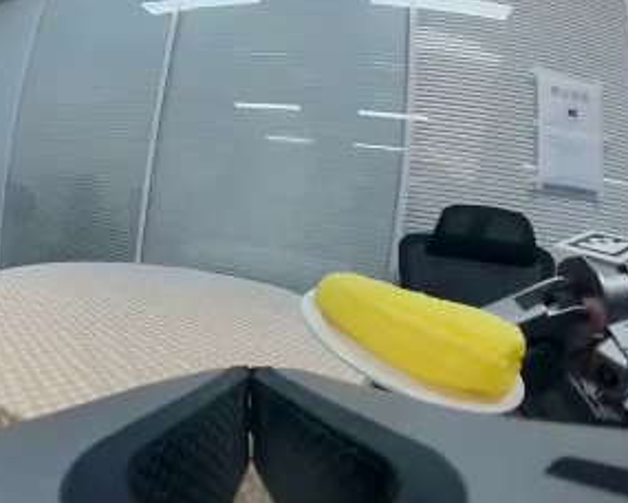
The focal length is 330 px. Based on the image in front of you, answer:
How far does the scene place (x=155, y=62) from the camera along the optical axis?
133.5 cm

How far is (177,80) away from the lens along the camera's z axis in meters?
1.334

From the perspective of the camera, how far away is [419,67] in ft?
4.128

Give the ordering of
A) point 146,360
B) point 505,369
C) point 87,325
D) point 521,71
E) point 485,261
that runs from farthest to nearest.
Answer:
point 521,71, point 485,261, point 87,325, point 146,360, point 505,369

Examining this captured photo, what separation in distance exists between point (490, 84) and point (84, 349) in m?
1.600

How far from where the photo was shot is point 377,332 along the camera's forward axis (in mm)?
209

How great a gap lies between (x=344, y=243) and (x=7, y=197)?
1988 millimetres

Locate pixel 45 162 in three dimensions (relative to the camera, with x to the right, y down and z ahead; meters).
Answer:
(-1.488, -0.479, 1.424)

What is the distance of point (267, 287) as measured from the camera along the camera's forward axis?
3.820 ft

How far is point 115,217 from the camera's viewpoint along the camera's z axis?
1410 millimetres

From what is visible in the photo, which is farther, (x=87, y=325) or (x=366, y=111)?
(x=366, y=111)

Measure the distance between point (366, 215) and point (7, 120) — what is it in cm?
222.2

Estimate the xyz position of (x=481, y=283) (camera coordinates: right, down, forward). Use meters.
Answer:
(0.555, 0.111, 1.096)

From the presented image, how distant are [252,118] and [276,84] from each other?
179 millimetres

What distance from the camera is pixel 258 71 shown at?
51.45 inches

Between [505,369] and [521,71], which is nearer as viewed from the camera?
[505,369]

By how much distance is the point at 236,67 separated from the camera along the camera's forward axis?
1311 millimetres

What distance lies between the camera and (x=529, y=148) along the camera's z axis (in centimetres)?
125.5

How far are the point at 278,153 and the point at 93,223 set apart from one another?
3.290 feet

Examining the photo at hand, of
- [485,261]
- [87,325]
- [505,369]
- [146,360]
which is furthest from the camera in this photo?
[485,261]

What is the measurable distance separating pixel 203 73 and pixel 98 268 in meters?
0.985

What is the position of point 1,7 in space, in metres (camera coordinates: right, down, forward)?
(-2.268, -1.820, 1.377)
